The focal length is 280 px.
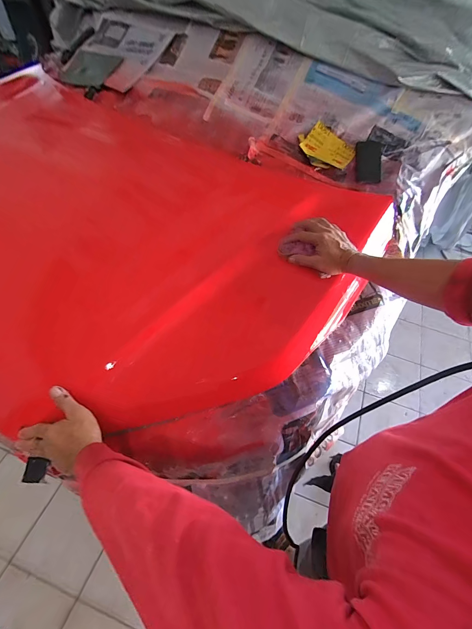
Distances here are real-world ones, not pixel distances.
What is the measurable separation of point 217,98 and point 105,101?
0.365m

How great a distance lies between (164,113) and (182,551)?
1.032 metres

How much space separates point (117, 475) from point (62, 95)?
1163mm

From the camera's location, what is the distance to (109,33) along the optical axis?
1.079 m

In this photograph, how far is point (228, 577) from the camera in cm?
22.2

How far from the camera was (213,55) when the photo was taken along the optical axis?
0.900m

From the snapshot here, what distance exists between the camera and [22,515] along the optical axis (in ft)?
3.642

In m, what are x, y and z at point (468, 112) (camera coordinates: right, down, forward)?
(0.669, -0.576, 0.802)

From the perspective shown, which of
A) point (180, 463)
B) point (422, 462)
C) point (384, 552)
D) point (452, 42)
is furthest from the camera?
point (452, 42)

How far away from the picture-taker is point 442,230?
149.2cm

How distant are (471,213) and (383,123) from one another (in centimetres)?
72.9

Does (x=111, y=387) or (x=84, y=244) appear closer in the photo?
(x=111, y=387)

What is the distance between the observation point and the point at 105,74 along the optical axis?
96.4 centimetres

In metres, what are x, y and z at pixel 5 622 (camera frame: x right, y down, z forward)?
(-0.782, 1.053, 0.971)

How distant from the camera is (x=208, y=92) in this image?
2.856 ft

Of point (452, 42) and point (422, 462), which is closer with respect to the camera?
point (422, 462)

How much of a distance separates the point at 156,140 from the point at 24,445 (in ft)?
2.621

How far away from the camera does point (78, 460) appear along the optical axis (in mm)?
409

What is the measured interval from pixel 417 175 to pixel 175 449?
0.959m

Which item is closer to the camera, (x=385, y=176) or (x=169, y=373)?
(x=169, y=373)

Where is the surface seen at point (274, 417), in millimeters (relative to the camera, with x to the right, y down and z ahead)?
(70, 188, 503)

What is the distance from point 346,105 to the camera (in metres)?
0.827

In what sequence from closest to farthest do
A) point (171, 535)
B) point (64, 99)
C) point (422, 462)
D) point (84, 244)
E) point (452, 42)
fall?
point (422, 462) → point (171, 535) → point (84, 244) → point (452, 42) → point (64, 99)
